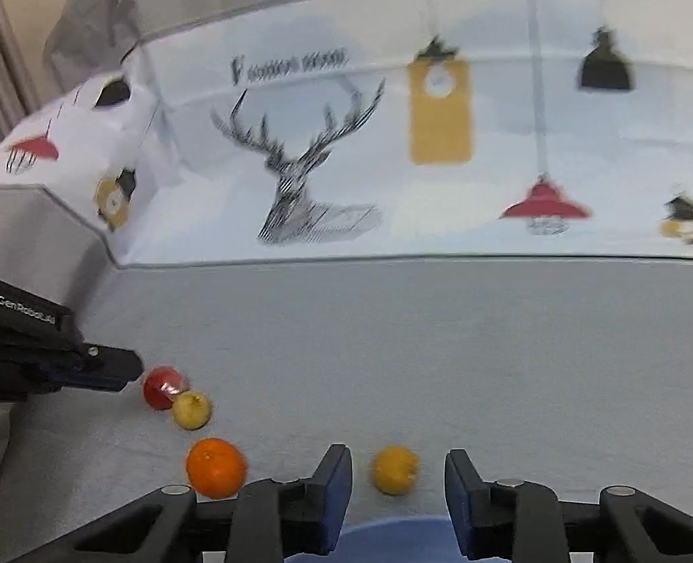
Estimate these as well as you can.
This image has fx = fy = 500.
The distance from the camera to the spot at [23, 451] comes out to 0.34m.
The spot at [608, 258] has a depth from the camera of 0.37m.
For the spot at [102, 209] versus the spot at [522, 13], closer to the camera is the spot at [522, 13].
Of the spot at [418, 539] and the spot at [136, 288], the one sitting further away is the spot at [136, 288].
The scene depth at the spot at [479, 387] is 0.30m.
The spot at [479, 387] and the spot at [102, 209] sit about 0.41m from each other.
